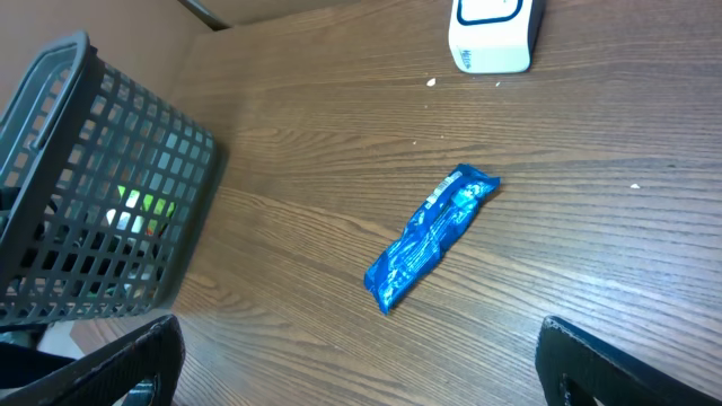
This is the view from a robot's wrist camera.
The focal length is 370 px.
1. What's the distance to pixel (666, 297) from the camera position? (Unit: meters) A rough figure will do.
About 0.30 m.
2. Does pixel (246, 222) lie farther from the camera than pixel (424, 210)?
Yes.
3. Estimate how far from the lens pixel (377, 202) is. (Unit: meters) A rough figure will do.
About 0.49 m.
4. In three-dimensional space, how far apart are pixel (424, 210) and pixel (621, 201)? (Unit: meters) A rough figure will do.
About 0.18 m.
5. what depth is pixel (133, 116) at
(Unit: meters) A rough figure will do.
About 0.55 m.
6. Could you estimate how far pixel (258, 60) is from the camera? (Unit: meters) A rough figure will do.
About 0.76 m.
7. I need to know: is pixel (621, 201) over 0.6 m from the camera?
No.
